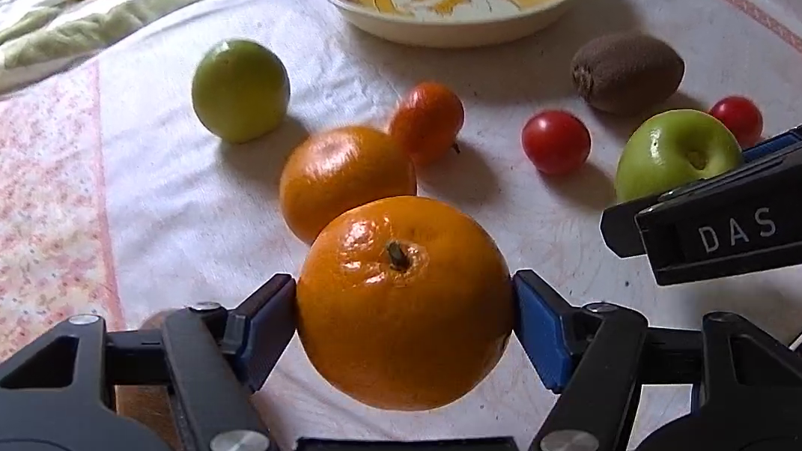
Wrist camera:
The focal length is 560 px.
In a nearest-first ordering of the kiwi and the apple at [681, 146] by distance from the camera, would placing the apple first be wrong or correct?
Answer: Correct.
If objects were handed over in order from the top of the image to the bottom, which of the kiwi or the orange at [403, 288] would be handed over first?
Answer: The kiwi.
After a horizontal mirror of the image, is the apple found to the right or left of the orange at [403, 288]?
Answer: Left.
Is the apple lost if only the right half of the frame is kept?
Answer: No.
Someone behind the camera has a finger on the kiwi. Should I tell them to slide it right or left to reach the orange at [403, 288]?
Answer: Left.
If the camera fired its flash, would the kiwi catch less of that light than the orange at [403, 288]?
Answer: Yes.
